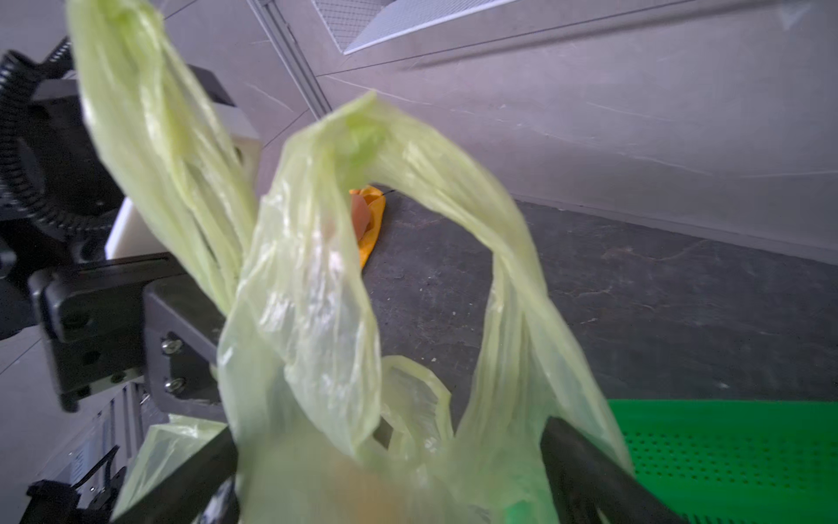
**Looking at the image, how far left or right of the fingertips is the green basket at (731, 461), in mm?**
Right by 218 mm.

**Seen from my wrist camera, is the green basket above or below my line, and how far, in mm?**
Down by 110 mm.

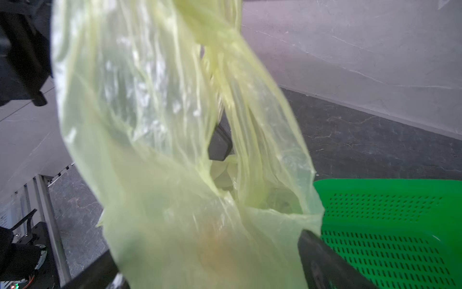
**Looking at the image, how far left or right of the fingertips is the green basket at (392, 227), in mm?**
Right by 273 mm.

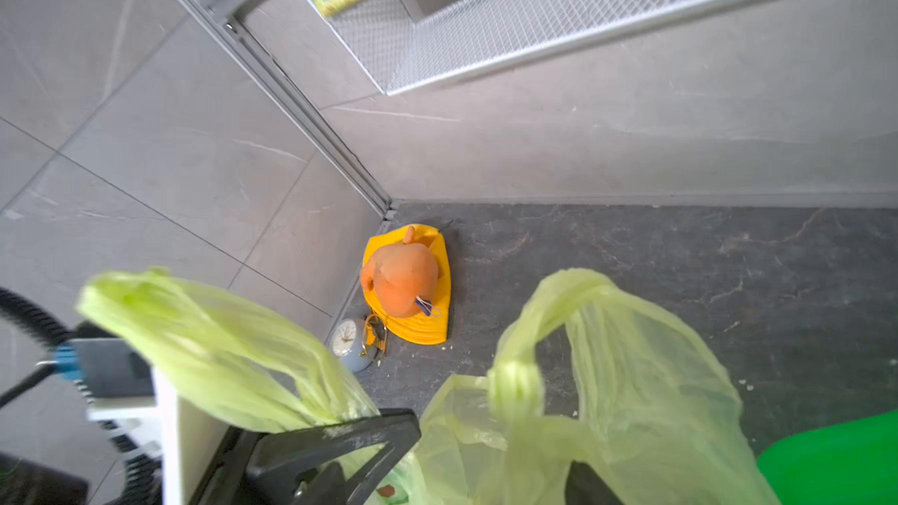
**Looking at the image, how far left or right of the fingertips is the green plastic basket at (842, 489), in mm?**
Right by 292 mm.

